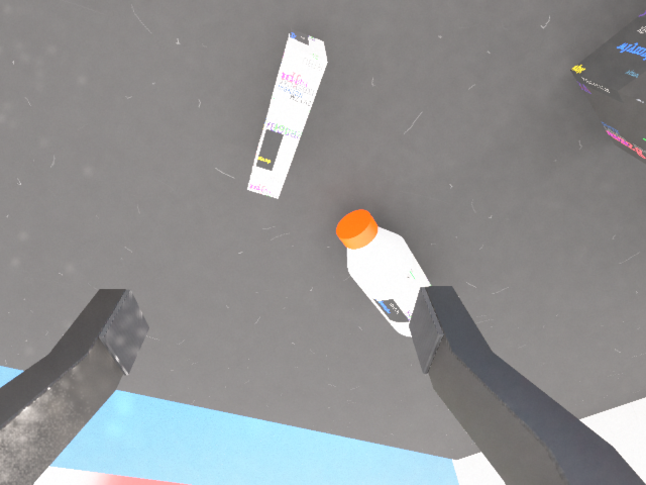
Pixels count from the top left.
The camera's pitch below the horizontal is 48 deg.
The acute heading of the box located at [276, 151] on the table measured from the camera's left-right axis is 68 deg.
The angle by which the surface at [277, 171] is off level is 0 deg.
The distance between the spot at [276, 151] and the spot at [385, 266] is 0.125 metres.
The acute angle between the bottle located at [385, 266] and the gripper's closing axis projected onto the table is 57 deg.
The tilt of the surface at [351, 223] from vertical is 0 deg.
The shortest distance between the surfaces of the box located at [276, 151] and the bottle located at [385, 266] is 0.063 metres.
